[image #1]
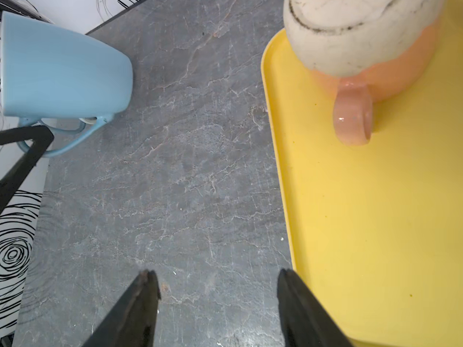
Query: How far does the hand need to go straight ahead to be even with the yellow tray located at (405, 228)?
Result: 6.6 centimeters more.
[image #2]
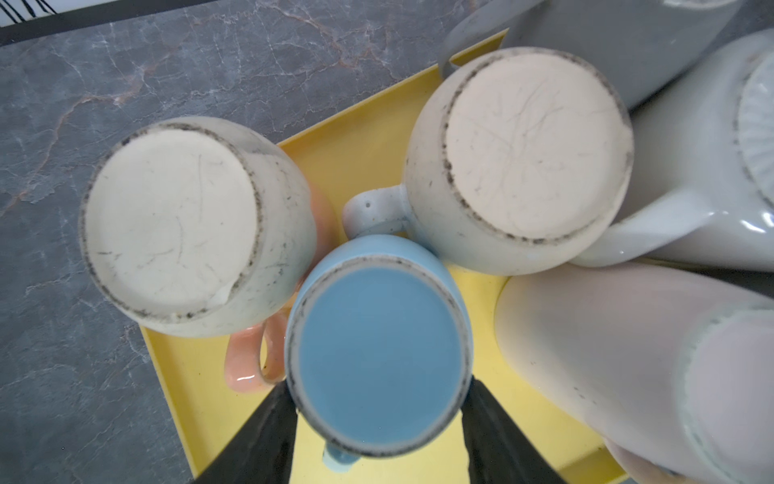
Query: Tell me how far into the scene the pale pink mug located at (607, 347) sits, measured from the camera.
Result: Its depth is about 10.1 centimeters.
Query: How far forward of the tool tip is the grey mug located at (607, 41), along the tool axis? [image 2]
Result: About 6.4 centimeters.
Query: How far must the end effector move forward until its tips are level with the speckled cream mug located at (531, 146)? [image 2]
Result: Something like 3.5 centimeters.
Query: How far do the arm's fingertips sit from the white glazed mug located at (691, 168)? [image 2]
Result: 14.5 centimeters from the fingertips.
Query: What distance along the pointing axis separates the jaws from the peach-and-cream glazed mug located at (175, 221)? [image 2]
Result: About 2.6 centimeters along the axis.
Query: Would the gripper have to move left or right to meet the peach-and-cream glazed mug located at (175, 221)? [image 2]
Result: It's left for the peach-and-cream glazed mug located at (175, 221).
